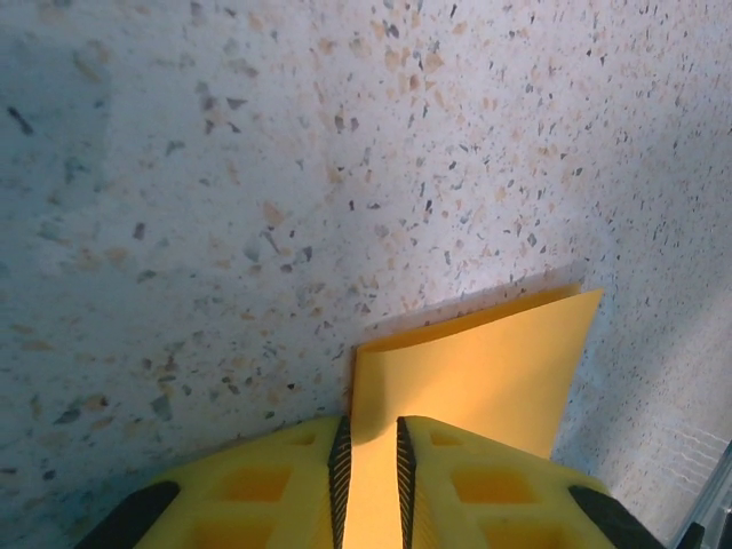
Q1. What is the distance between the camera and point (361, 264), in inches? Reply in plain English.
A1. It's roughly 3.4 inches from the lens.

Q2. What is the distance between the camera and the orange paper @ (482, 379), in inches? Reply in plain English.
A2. It's roughly 4.8 inches from the lens.

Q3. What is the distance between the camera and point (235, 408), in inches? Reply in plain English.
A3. It's roughly 3.0 inches from the lens.

